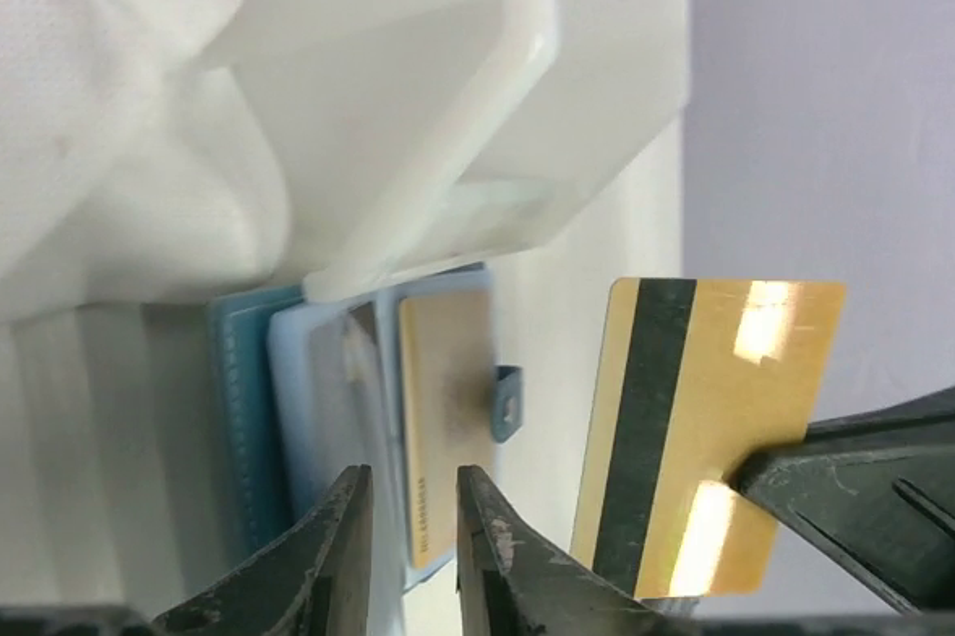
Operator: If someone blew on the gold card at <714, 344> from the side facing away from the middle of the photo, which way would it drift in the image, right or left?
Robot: left
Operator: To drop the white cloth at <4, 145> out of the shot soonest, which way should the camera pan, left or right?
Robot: right
